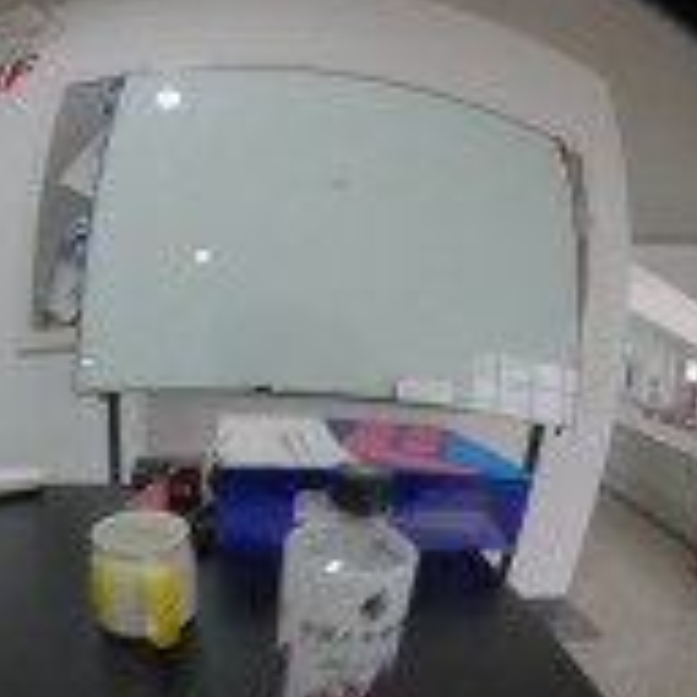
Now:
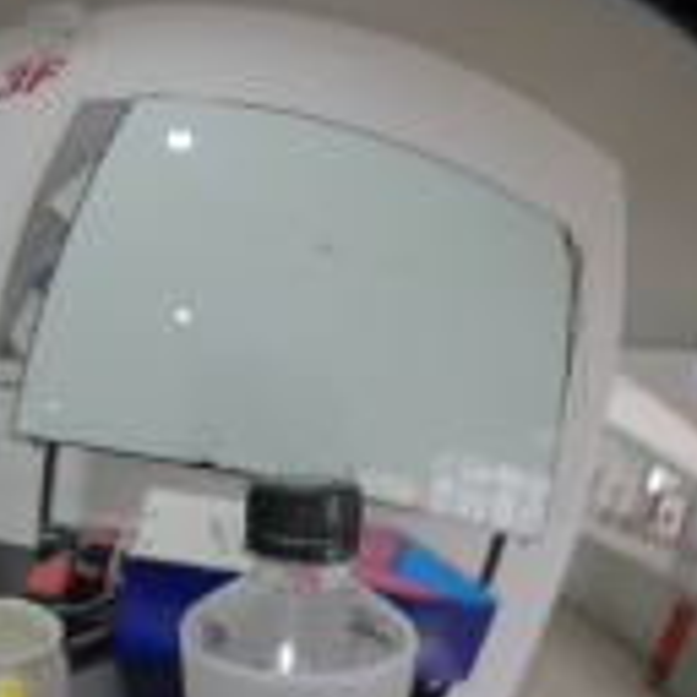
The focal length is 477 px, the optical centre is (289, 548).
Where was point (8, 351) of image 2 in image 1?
[49, 320]
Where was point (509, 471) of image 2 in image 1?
[545, 368]
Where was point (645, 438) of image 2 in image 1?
[676, 330]
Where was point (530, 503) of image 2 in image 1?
[568, 398]
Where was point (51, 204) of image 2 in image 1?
[62, 182]
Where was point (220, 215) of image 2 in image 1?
[234, 168]
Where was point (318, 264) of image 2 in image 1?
[333, 199]
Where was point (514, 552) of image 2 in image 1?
[552, 442]
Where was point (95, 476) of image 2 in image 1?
[154, 415]
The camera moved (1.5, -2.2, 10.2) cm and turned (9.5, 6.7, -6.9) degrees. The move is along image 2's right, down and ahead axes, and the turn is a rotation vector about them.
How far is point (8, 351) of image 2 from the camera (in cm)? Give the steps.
Match in image 1: (49, 320)
Lens distortion: too large to triangulate
Estimated depth ≈ 110.5 cm
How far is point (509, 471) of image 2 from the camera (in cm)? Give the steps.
Match in image 1: (545, 368)
Lens distortion: too large to triangulate
Estimated depth ≈ 102.0 cm
